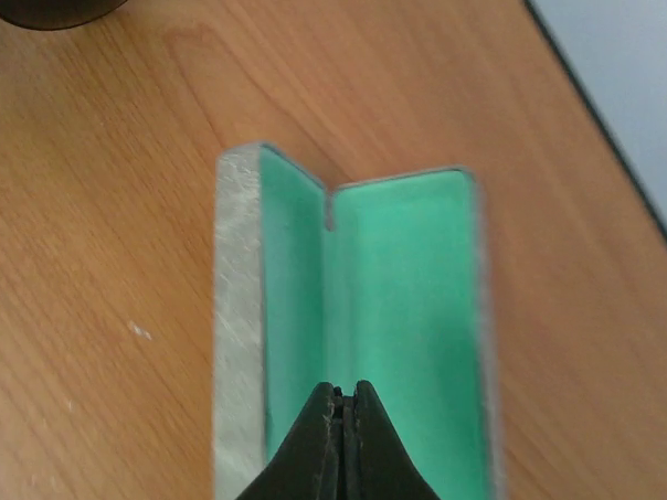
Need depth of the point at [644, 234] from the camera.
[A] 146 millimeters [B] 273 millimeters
[B] 273 millimeters
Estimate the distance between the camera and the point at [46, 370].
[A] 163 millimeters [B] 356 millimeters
[A] 163 millimeters
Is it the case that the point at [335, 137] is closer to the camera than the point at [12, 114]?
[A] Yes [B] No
[B] No
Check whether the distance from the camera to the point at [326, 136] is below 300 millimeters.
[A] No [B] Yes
[B] Yes
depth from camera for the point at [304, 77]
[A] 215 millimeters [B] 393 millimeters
[A] 215 millimeters
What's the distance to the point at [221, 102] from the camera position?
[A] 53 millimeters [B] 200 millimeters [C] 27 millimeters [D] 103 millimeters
[B] 200 millimeters
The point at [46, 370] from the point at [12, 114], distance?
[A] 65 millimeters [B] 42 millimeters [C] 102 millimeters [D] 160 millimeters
[C] 102 millimeters
